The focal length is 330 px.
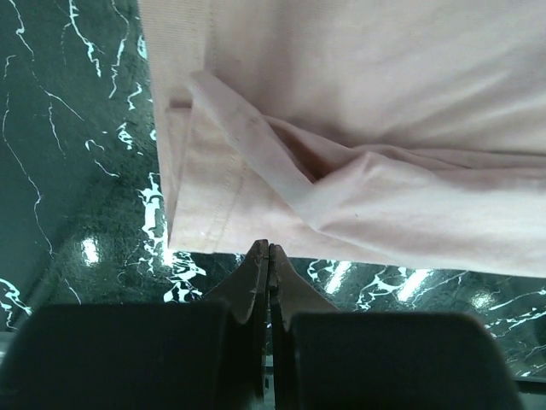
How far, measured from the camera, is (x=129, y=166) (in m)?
0.17

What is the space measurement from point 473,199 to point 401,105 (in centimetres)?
5.3

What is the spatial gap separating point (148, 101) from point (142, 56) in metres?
0.02

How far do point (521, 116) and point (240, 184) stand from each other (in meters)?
0.12

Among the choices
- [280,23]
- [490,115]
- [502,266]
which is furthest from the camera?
[502,266]

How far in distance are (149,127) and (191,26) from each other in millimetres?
52

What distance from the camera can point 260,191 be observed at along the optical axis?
0.499ft

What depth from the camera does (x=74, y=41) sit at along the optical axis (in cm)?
12.6

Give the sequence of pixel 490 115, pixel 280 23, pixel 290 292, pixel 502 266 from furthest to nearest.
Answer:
pixel 502 266 → pixel 490 115 → pixel 280 23 → pixel 290 292

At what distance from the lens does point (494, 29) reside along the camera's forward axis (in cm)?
12.1

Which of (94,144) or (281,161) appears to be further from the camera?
(94,144)

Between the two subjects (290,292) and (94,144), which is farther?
(94,144)

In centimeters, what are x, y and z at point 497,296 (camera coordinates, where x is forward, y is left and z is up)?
(25.6, -17.4, -6.9)

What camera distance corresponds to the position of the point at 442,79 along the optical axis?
5.17 inches

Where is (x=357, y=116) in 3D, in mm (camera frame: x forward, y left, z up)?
(140, -35, 38)

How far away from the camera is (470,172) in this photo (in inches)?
5.71

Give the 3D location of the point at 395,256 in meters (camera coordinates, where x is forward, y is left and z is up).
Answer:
(0.187, -0.068, -0.027)

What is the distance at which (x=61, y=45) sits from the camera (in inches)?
5.01

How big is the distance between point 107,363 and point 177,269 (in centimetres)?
20.2

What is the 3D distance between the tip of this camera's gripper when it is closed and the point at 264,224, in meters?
0.03

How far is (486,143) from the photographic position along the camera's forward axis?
150mm

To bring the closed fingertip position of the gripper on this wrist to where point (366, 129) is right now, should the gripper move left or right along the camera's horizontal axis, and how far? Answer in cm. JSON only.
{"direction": "right", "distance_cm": 4.2}

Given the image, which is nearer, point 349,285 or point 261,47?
point 261,47

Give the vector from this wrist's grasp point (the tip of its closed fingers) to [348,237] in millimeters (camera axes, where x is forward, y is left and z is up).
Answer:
(24, -40, 4)

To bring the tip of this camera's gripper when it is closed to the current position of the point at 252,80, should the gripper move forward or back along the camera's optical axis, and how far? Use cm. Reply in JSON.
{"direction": "back", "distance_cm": 1.8}

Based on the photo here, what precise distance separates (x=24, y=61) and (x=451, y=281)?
277 mm

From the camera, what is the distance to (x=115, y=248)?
0.21m
